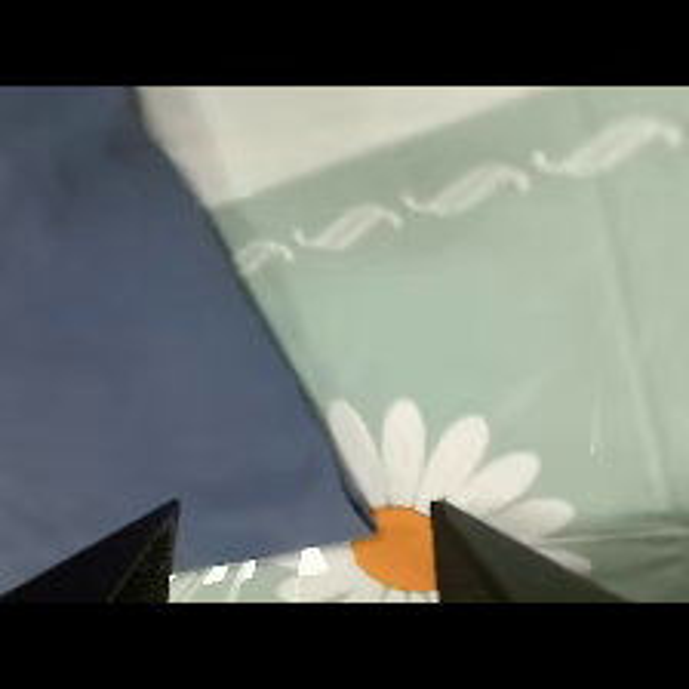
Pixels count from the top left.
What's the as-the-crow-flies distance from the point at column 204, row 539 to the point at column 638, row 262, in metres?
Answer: approx 0.190 metres
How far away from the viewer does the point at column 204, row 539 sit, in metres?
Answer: The depth is 0.289 metres.
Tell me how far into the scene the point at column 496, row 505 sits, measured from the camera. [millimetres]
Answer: About 232 millimetres from the camera.
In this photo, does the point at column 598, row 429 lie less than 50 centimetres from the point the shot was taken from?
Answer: Yep
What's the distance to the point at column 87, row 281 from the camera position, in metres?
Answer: Maybe 0.252 metres.
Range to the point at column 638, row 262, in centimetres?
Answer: It's about 18.6 centimetres away.
